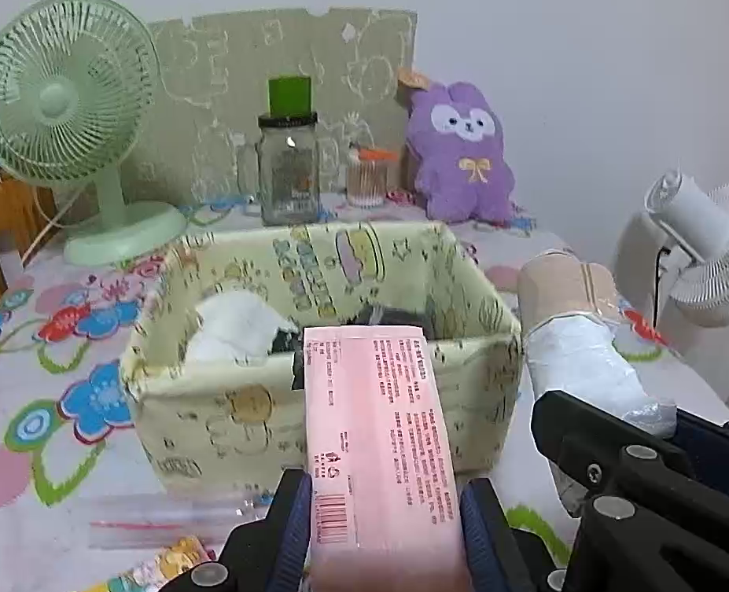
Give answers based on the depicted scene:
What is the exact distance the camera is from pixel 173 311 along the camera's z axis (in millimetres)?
279

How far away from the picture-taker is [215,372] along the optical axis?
20.0 cm

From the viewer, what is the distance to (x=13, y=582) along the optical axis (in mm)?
184

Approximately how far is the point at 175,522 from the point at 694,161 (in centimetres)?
103.9

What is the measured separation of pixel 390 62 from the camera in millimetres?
649

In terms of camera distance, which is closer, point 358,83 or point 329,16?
point 329,16

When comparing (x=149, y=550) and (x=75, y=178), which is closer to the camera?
(x=149, y=550)

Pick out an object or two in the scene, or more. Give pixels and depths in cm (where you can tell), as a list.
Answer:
- glass jar (289, 165)
- purple plush (461, 157): 60.4 cm
- small cup (370, 176): 64.5 cm
- pink soft pack (373, 440): 12.4 cm
- white cloth (233, 323): 29.9 cm
- yellow fabric box (220, 408): 20.8 cm

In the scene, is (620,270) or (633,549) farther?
(620,270)

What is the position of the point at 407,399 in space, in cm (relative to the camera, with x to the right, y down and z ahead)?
(1.2, 2.9, 13.5)

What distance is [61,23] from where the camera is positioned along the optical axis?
0.35 metres

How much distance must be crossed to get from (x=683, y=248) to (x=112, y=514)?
857 mm

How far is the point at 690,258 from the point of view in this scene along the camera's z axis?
69.8cm

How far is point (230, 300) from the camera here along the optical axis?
321 mm

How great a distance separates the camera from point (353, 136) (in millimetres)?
698

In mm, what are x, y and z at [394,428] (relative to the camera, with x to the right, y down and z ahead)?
(8, 36, 127)

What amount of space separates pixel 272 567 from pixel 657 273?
83.2 cm

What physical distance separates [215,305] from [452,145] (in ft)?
1.36
